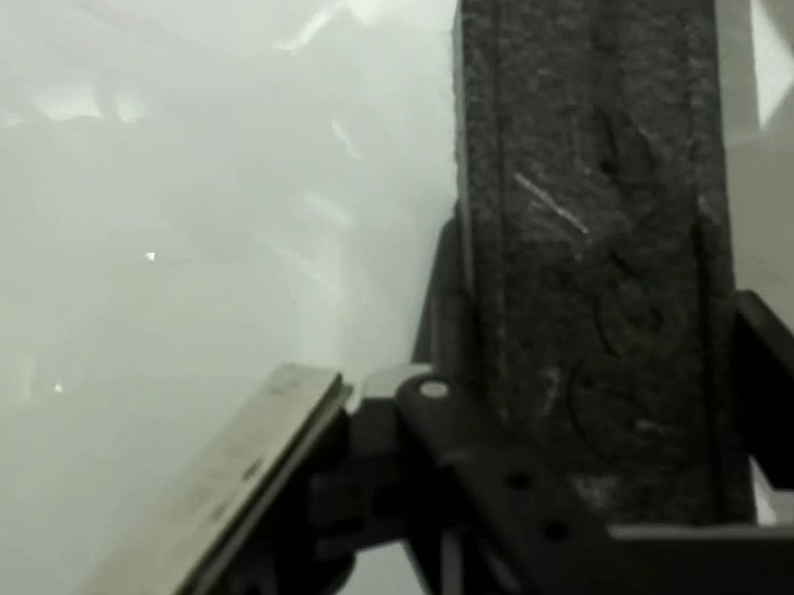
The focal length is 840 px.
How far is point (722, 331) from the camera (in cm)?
15.9
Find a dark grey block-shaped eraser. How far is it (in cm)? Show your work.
Pixel: (590, 149)
Edge pixels: (463, 249), (728, 229)
Apparent size = √((728 − 463)² + (249 − 229)²) = 266 px
True size ≈ 5.2 cm
Distance from the camera = focal length × true size ÷ apparent size = 840 × 5.2 ÷ 266 = 16.4 cm
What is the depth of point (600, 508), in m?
0.156
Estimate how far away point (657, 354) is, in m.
0.160
